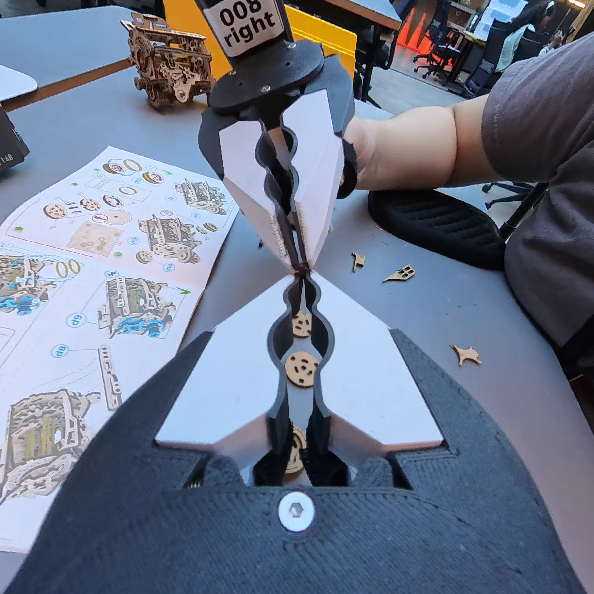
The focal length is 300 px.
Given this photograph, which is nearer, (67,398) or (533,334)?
(67,398)

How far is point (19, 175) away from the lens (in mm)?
254

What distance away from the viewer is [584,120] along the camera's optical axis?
0.886 feet

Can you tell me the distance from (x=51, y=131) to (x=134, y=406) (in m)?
0.35

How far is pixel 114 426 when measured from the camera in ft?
0.23

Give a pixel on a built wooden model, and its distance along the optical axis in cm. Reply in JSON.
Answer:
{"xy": [168, 58], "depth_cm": 35.9}

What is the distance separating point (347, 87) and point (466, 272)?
260 millimetres

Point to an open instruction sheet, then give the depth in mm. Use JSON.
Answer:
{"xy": [63, 292], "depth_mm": 193}

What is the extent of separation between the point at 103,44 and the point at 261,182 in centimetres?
54.8

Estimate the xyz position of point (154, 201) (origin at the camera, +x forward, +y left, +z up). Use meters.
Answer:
(0.275, 0.127, 0.085)

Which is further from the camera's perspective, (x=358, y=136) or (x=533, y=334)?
(x=533, y=334)

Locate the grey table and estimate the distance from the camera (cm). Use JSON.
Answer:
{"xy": [452, 311], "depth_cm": 28.8}

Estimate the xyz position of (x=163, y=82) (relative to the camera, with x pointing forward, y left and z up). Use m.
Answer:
(0.364, 0.155, 0.251)

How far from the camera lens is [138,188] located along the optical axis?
28.1 cm

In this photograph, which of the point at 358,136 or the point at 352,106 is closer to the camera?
the point at 352,106

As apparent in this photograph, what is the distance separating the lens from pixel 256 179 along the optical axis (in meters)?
0.14

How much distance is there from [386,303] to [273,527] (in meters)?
0.24

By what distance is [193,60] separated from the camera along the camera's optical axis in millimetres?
383

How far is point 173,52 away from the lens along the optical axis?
1.174 ft

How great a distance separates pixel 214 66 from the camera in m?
0.47
